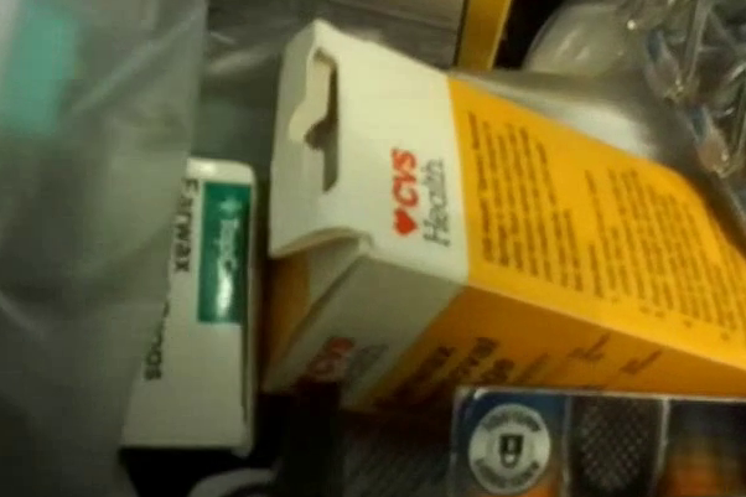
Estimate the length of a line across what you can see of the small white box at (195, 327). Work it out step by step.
Physical size ~ 4.3 cm
Edges: (187, 450), (207, 159)
Size in pixels = sqrt((207 - 187)**2 + (450 - 159)**2) = 292 px
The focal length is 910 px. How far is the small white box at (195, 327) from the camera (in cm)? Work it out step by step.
Distance = focal length * physical size / size in pixels = 910 * 4.3 / 292 = 13.4 cm
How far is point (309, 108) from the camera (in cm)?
13.6
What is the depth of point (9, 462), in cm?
11.2
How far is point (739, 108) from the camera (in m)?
0.177
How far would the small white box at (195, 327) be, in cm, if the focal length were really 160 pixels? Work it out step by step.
Distance = focal length * physical size / size in pixels = 160 * 4.3 / 292 = 2.4 cm
